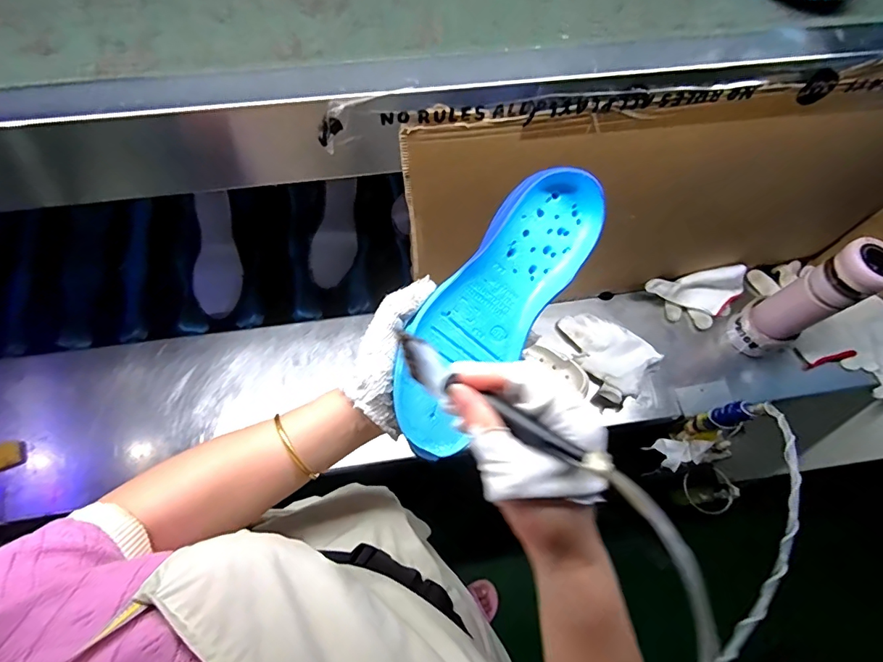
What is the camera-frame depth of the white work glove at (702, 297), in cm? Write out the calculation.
Edge pixels: (644, 288), (747, 270)
True size parallel to the image plane ≈ 17.2 cm
Size in the image = sqrt((747 - 644)^2 + (288 - 270)^2) = 105 px
Focal length ≈ 470 px
Distance = focal length * true size / size in the image = 470 * 17.2 / 105 = 77.0 cm
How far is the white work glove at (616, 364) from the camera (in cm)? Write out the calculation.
Edge pixels: (556, 323), (642, 382)
True size parallel to the image plane ≈ 16.6 cm
Size in the image = sqrt((642 - 556)^2 + (382 - 323)^2) = 104 px
Distance = focal length * true size / size in the image = 470 * 16.6 / 104 = 75.0 cm
